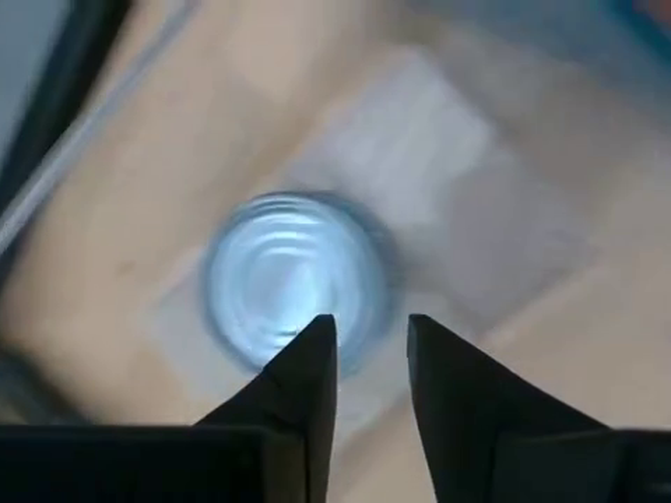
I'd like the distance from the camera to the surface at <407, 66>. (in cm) Looks like 19.4 cm.
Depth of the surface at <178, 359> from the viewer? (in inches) Somewhere near 9.3 in.
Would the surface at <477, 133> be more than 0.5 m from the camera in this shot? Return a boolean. False
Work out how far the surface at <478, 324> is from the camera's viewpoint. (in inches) 7.8 in.
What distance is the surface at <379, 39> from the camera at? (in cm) Estimated at 19.6 cm.
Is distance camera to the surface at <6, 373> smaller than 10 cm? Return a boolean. False
